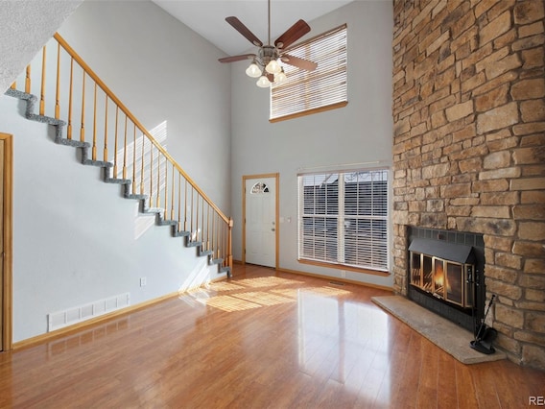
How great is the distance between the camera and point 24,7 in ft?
3.59

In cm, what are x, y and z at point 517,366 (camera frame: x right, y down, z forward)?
(219, 144, 228)

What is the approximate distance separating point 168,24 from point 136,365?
573 cm

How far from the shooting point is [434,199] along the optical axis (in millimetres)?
3275

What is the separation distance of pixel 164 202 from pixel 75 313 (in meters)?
2.35

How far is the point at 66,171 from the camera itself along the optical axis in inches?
121

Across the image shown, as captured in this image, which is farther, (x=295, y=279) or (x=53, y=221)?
(x=295, y=279)

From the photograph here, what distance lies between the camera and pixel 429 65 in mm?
3345

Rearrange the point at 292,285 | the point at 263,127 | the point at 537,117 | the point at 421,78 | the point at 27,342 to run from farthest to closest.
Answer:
the point at 263,127, the point at 292,285, the point at 421,78, the point at 27,342, the point at 537,117

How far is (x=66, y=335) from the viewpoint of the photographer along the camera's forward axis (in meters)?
3.01

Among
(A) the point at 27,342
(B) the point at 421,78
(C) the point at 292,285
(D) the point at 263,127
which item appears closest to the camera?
(A) the point at 27,342

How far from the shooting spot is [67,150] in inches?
121

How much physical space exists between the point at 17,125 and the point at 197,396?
10.0 ft

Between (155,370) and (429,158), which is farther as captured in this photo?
(429,158)

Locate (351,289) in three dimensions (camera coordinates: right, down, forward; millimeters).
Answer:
(1359, 1449, 4482)

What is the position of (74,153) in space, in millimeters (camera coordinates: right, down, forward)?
(-2242, -583, 3129)

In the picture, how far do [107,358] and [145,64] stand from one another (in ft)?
15.3

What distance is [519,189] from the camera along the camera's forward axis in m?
2.31

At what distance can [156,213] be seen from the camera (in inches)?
156

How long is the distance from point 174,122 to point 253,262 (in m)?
3.47

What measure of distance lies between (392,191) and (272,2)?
3.99 meters

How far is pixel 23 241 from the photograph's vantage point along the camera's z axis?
9.13 feet

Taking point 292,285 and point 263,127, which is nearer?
point 292,285
